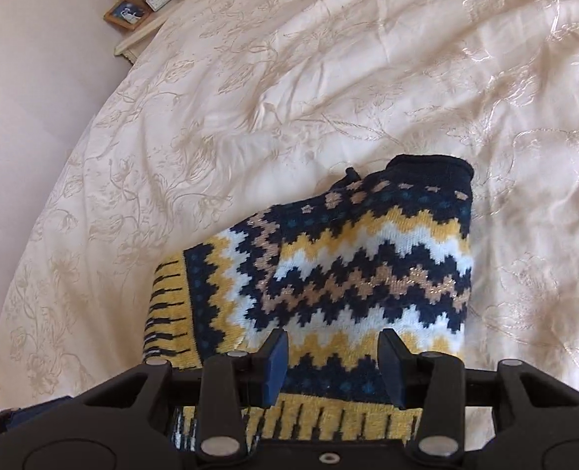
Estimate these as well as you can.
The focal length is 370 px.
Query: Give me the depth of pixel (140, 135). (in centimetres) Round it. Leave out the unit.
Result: 50
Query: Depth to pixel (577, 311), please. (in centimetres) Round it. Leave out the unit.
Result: 16
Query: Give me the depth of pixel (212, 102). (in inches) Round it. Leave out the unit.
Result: 17
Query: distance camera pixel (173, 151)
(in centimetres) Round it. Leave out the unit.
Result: 42
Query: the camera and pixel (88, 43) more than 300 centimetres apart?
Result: no
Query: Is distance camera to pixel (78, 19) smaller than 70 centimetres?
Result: no
